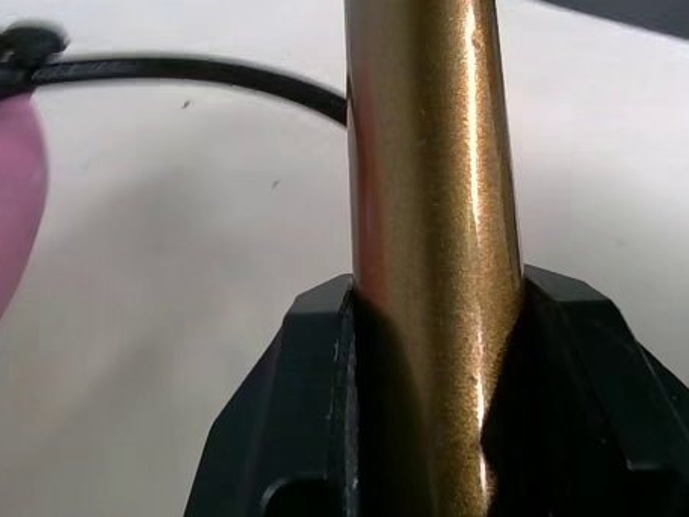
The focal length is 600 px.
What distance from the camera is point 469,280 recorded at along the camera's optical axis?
0.249ft

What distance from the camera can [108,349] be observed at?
0.208 meters

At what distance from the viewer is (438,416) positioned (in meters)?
0.073

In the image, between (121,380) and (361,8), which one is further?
(121,380)

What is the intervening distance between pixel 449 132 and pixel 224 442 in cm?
4.8

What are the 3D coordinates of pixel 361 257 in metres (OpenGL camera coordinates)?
(0.003, 0.000, -0.084)

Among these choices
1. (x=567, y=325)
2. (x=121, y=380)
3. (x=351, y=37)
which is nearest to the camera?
(x=567, y=325)

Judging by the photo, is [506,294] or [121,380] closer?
[506,294]

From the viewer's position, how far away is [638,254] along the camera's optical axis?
276 millimetres

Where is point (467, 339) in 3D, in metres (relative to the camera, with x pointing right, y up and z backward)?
(0.015, -0.010, -0.074)

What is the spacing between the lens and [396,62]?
0.083 metres

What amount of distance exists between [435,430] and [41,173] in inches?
6.86

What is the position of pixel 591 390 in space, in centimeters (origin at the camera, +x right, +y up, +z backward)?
(2.6, -1.4, -6.1)

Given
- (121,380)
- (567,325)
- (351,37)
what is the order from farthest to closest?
(121,380), (351,37), (567,325)

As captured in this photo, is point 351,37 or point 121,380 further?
point 121,380

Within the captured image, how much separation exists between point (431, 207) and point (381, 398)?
2.5 centimetres

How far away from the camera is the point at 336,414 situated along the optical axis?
0.201 feet

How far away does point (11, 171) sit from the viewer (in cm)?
18.0

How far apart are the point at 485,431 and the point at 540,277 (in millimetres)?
25

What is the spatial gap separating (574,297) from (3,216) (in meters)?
0.164

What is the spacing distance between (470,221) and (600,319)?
0.066 feet

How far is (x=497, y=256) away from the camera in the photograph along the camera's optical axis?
0.078m

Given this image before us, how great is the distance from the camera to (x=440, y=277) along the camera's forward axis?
76 millimetres
